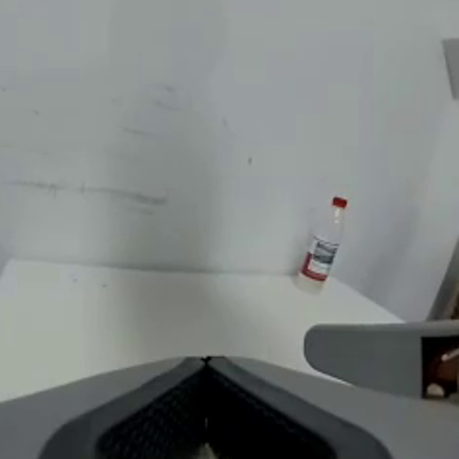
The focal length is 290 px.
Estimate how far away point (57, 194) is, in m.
0.480
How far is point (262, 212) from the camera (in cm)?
66.0
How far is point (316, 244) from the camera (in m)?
0.632
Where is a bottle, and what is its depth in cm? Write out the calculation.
Position in the image: (326, 233)
Edges: (314, 279), (335, 198)
Span in pixels = √((335 - 314)² + (279 - 198)²) = 84 px
Physical span ≈ 19.0 cm
Distance from the camera = focal length · physical span / span in pixels = 290 · 19.0 / 84 = 65.6 cm
